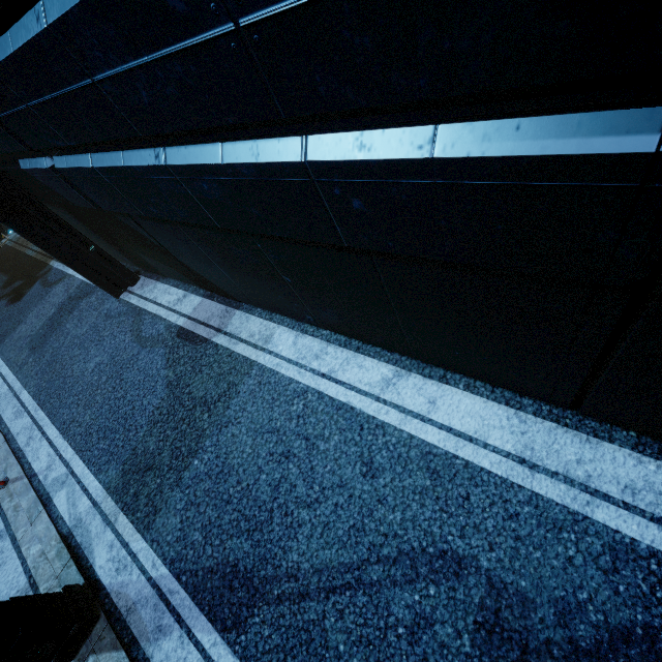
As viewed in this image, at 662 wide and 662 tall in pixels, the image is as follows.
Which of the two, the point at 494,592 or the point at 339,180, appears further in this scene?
the point at 494,592

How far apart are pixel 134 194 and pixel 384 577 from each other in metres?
4.72

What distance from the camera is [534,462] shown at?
10.7 feet

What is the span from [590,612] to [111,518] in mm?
5735

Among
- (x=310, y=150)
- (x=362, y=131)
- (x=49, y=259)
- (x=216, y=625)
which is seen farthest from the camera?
(x=49, y=259)

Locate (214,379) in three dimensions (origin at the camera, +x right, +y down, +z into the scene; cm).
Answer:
(-192, 79, 546)

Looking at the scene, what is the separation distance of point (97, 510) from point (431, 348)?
5452mm

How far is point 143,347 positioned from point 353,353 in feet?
14.9

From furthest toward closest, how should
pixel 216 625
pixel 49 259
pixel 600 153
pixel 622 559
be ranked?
pixel 49 259 > pixel 216 625 > pixel 622 559 > pixel 600 153

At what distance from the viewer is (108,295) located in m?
8.32

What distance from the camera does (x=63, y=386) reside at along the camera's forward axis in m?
7.03

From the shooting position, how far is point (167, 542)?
14.1 feet

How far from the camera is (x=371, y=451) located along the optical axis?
391 centimetres

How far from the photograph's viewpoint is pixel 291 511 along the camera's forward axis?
12.8ft

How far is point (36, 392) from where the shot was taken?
730 centimetres

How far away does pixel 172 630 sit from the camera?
374 centimetres

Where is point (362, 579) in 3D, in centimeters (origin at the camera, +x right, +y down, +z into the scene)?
(31, 248, 330)

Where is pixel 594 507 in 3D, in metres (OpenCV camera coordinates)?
(2.33, 1.56, 2.93)

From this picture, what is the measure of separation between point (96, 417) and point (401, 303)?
6094 mm

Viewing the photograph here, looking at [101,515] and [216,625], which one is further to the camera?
[101,515]

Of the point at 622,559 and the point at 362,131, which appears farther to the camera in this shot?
the point at 622,559

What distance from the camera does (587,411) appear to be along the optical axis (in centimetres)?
314

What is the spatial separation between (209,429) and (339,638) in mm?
3014
